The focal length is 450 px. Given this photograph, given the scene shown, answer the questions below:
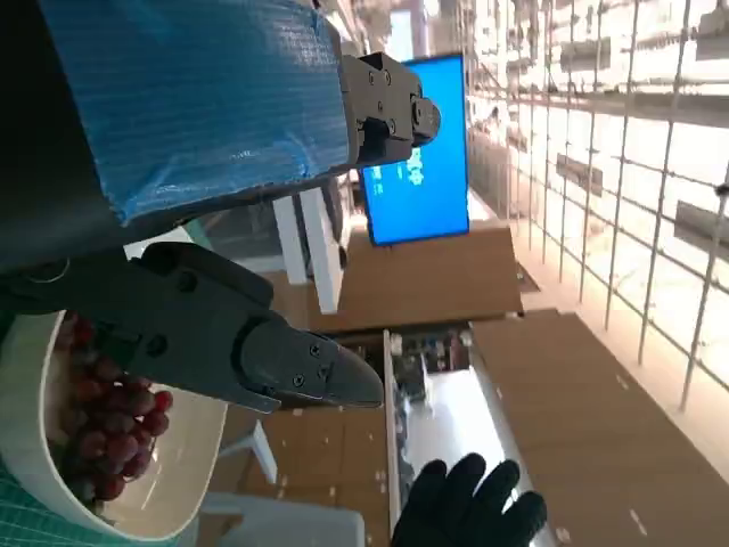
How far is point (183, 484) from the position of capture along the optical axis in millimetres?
379

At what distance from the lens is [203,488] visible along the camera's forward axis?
0.386 metres

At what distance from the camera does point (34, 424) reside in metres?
0.233

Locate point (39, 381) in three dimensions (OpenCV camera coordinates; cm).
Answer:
(-17.2, 5.6, 23.5)

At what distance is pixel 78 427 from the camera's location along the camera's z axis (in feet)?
0.990

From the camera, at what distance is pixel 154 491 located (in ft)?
1.194

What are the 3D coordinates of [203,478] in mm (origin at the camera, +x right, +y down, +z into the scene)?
(-141, 179, 393)

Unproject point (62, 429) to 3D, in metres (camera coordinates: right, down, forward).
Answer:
(-0.201, 0.102, 0.296)

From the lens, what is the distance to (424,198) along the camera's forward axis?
1.506m

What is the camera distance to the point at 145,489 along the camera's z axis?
359 mm

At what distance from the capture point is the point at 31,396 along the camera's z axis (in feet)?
0.773

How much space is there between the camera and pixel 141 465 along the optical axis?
1.044 feet
